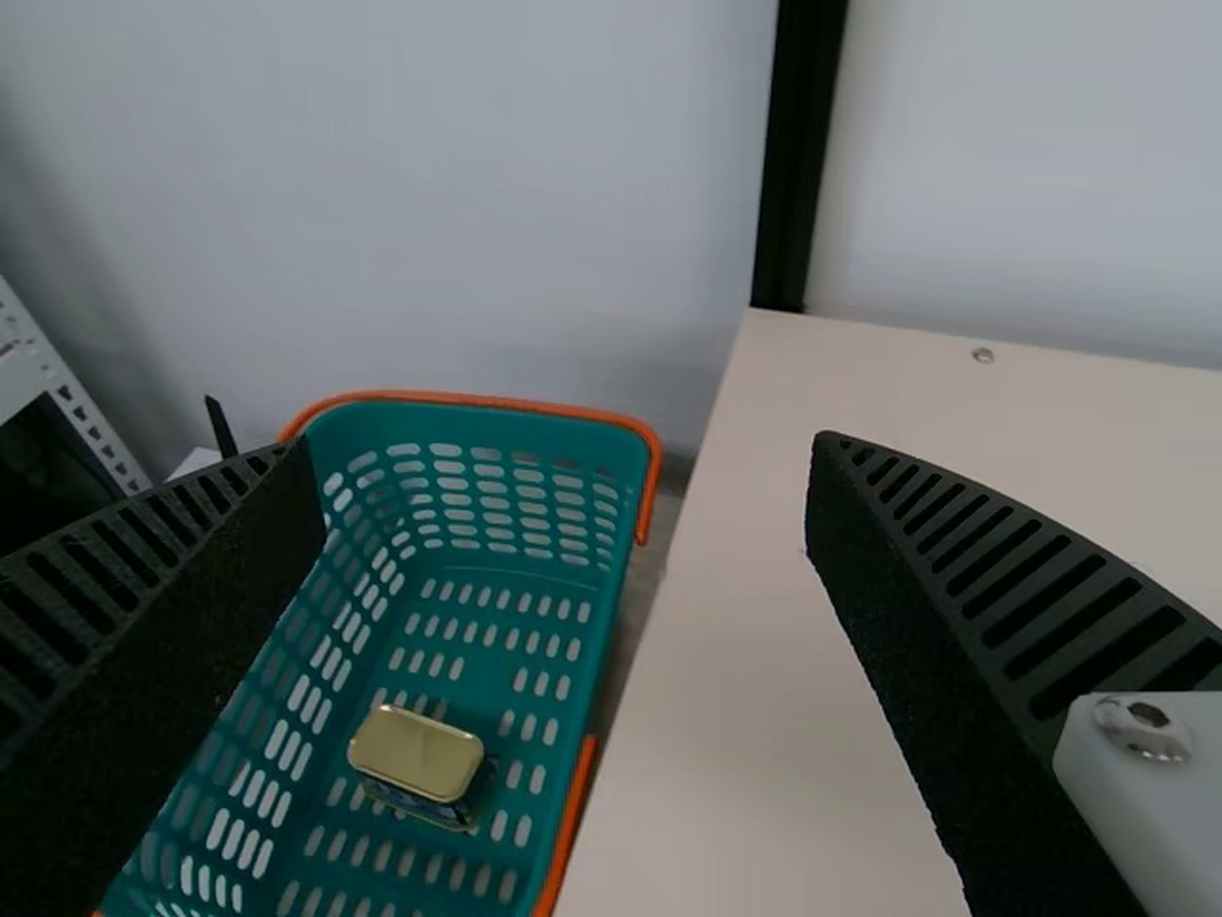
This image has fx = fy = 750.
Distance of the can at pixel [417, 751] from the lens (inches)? Looks like 19.8 in.
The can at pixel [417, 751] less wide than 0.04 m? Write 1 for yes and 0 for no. 0
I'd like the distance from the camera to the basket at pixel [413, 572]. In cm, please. About 66.3 cm.
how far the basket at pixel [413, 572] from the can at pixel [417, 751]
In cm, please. That's roughly 19.2 cm.
